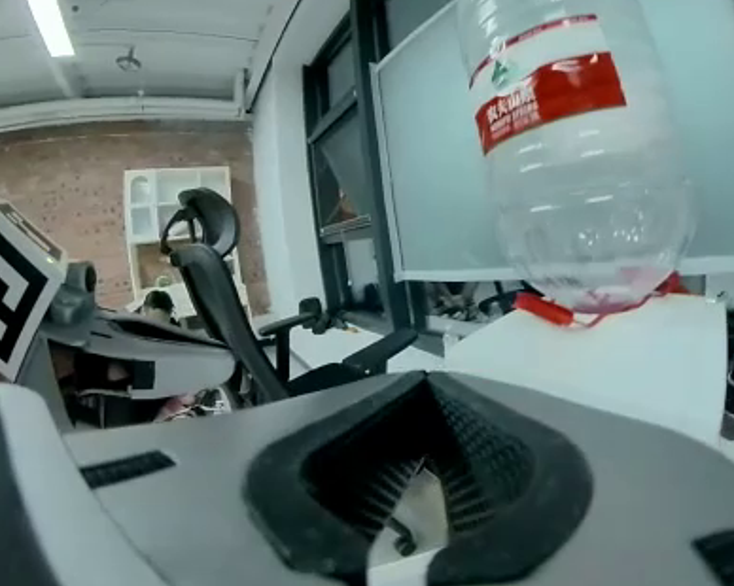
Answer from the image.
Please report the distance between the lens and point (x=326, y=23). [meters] 1.471 m
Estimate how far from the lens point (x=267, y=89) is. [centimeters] 209.5 cm
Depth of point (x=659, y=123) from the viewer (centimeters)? 13.4 cm
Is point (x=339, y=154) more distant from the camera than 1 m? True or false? True
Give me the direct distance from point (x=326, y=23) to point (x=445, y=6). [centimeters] 110.4 cm
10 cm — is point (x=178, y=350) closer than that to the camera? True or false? False
